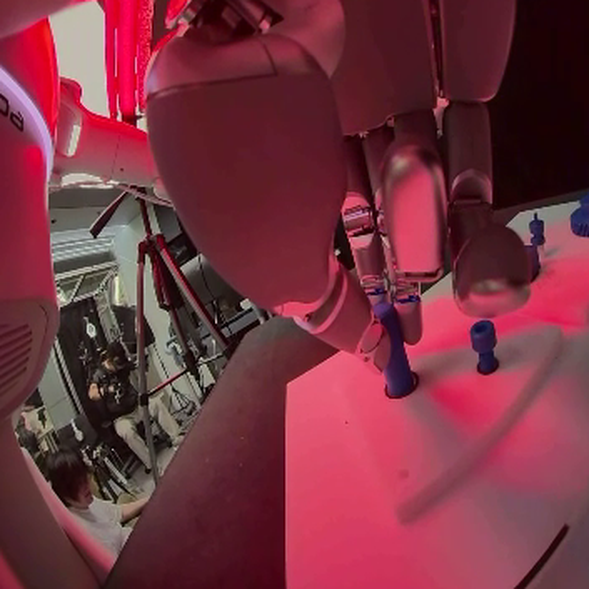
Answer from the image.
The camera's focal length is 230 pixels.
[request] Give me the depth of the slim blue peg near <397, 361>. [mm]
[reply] About 110 millimeters
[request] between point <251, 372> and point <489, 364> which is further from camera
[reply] Point <251, 372>
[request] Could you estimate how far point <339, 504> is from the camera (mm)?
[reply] About 87 millimeters
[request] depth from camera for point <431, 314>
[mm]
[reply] About 170 millimeters
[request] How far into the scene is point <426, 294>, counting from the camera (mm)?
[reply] About 211 millimeters
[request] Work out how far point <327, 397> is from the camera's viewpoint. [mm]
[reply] About 169 millimeters
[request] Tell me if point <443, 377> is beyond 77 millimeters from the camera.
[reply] Yes
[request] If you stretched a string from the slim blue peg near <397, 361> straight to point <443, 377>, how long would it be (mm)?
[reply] About 29 millimeters
